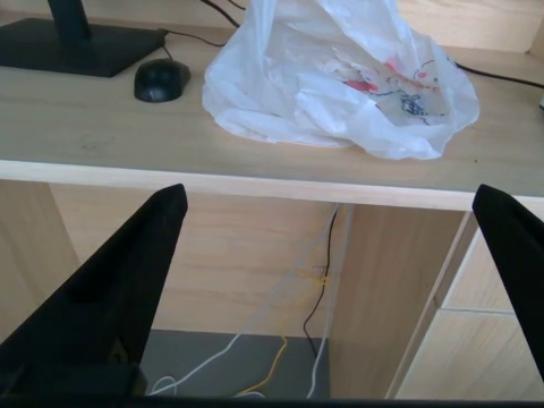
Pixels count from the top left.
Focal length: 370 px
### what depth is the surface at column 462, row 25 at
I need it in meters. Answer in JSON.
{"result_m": 0.634}

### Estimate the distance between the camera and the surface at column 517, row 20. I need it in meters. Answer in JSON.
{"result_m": 0.617}

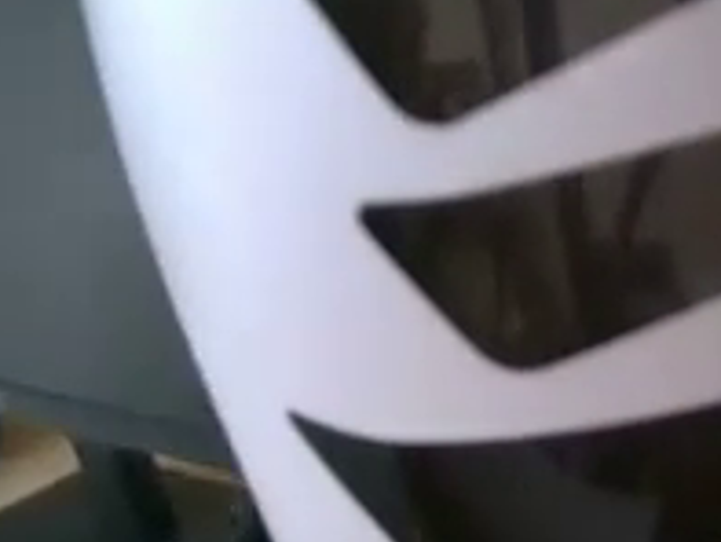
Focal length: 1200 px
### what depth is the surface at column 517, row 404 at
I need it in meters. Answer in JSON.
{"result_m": 0.053}

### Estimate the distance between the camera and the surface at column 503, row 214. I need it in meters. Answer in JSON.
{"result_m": 0.049}

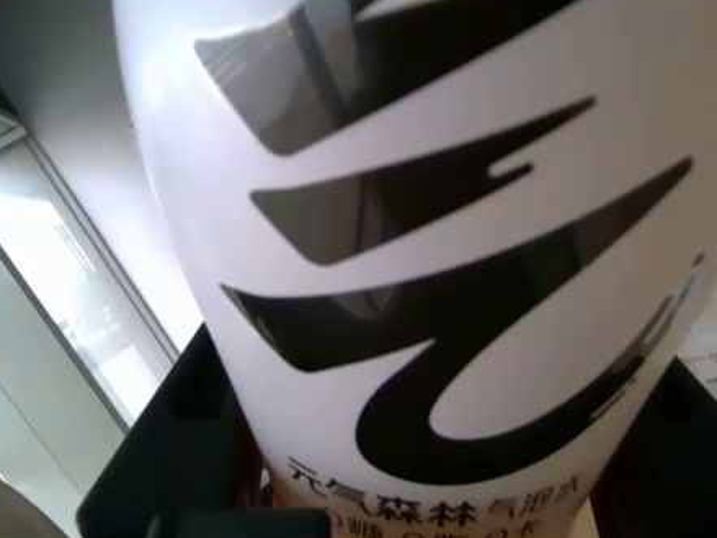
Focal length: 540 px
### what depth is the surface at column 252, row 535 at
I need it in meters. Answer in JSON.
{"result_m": 0.061}

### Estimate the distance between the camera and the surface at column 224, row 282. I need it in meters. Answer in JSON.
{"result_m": 0.060}

